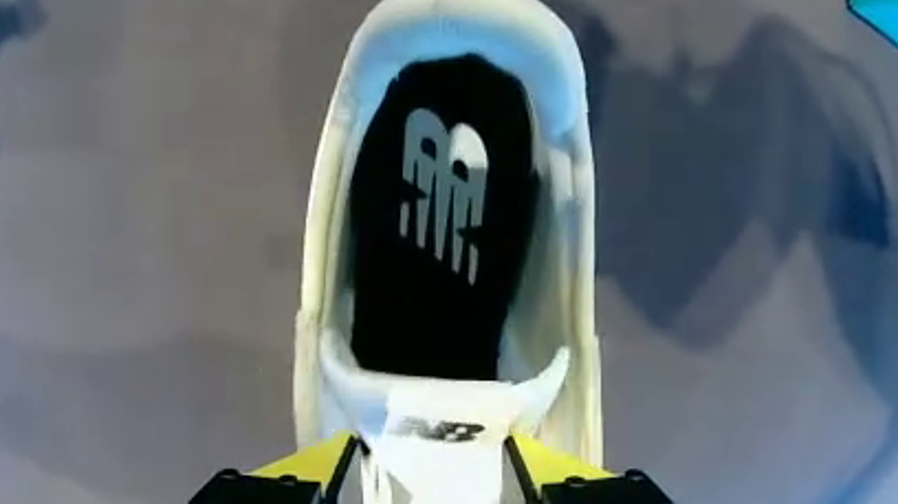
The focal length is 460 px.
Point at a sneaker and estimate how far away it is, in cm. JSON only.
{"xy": [463, 285], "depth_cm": 16.8}
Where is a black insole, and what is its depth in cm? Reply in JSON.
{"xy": [443, 188], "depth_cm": 15.7}
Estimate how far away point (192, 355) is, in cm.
21.5
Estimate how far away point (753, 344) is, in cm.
22.2
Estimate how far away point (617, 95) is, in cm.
18.5
